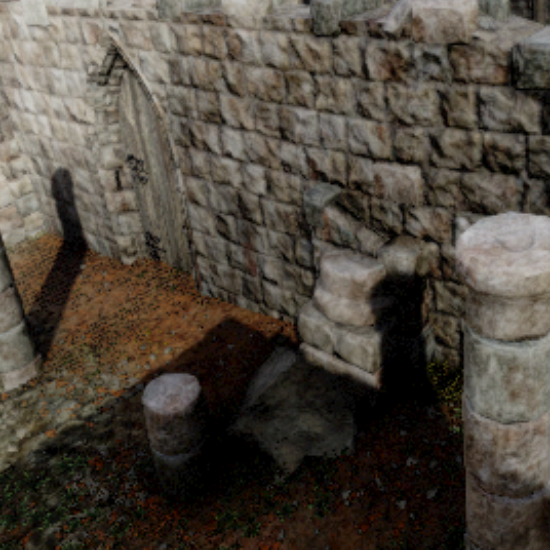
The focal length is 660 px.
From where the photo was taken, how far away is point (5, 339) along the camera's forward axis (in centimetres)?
884

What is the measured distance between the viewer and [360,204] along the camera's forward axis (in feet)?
23.2

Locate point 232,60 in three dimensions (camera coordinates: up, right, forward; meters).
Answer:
(2.52, -0.48, 7.52)

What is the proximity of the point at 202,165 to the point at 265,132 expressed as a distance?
139cm

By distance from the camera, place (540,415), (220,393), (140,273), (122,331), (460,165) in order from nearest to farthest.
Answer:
(540,415) < (460,165) < (220,393) < (122,331) < (140,273)

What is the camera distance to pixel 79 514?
7063mm

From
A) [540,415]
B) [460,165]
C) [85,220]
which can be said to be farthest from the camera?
[85,220]

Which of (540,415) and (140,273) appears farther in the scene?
(140,273)

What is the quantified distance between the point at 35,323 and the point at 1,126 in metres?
3.98

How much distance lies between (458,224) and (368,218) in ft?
3.70

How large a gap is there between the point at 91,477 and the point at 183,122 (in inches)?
170

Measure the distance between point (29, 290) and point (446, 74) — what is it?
8.21m

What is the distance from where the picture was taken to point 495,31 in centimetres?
533

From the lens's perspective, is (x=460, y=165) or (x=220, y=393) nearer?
(x=460, y=165)

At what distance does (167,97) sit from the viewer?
28.4ft

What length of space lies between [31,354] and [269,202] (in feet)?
12.3

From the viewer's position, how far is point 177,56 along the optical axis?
817 cm

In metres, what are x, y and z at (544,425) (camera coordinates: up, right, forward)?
(-0.79, 1.44, 3.47)

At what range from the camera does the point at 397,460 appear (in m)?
6.52

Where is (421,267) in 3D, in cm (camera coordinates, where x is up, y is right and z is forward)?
(9, 152, 666)

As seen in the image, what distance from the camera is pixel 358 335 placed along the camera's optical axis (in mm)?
6782

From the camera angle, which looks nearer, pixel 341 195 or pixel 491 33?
pixel 491 33

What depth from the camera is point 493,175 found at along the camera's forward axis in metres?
5.75
